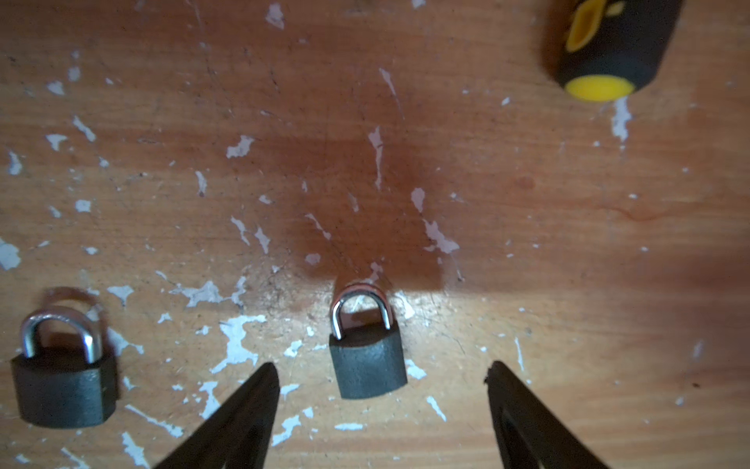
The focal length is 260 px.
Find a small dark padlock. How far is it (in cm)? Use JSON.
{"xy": [365, 347], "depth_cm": 11.3}
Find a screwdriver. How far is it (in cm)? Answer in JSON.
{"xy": [618, 34], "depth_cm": 7.8}
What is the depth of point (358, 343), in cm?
11.5
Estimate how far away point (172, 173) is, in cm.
10.2
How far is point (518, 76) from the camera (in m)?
0.103
